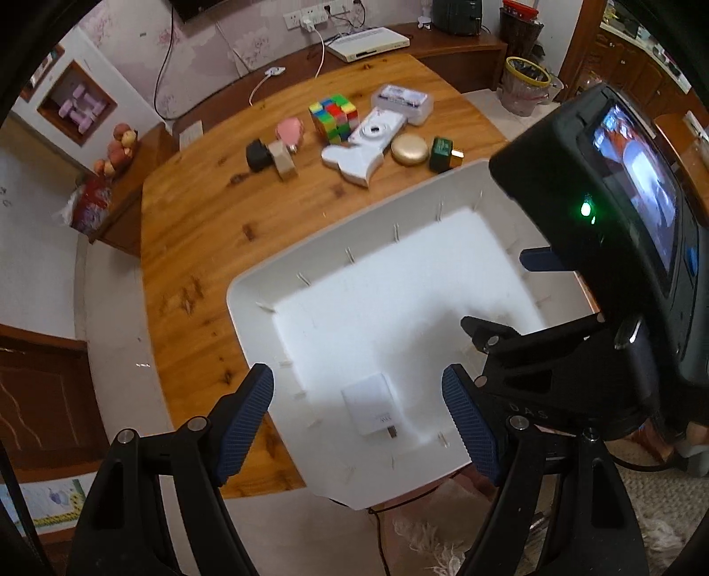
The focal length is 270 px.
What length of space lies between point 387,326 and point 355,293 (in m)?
0.050

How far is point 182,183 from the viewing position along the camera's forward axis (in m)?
0.394

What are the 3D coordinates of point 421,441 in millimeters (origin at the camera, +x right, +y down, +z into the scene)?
(70, 154, 256)

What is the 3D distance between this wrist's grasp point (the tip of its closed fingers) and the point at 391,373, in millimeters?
160

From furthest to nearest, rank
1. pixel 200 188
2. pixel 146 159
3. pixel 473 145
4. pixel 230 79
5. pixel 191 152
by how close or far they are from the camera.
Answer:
pixel 230 79 → pixel 146 159 → pixel 191 152 → pixel 200 188 → pixel 473 145

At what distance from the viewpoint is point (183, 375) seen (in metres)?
0.315

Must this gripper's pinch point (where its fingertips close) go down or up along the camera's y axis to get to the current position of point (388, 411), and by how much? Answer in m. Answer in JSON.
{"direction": "down", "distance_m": 0.077}

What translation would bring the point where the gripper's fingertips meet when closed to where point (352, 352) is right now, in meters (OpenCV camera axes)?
(-0.002, 0.026, 0.158)

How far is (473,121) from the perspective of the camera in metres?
0.337

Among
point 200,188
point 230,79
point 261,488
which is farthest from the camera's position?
point 230,79

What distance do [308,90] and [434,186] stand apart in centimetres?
36.5

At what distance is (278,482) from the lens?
267 millimetres

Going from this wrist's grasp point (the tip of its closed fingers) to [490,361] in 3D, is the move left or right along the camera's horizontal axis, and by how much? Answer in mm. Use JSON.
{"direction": "right", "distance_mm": 69}

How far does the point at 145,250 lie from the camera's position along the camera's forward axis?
37.6cm

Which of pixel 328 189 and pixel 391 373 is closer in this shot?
pixel 391 373

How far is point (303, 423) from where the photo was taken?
246mm

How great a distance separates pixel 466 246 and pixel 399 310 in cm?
11.0

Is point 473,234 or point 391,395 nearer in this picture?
point 391,395

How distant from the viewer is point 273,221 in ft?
1.120

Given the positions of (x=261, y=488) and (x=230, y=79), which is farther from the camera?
(x=230, y=79)

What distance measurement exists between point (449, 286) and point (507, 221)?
0.101 metres

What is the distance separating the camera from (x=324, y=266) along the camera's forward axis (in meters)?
0.288

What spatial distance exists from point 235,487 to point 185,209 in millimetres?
433

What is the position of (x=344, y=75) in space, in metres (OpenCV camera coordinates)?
(-0.021, -0.427, 0.400)

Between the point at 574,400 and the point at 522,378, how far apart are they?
3.1 cm

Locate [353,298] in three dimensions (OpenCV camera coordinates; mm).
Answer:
(-2, 3, 301)

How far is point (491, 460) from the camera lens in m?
0.063
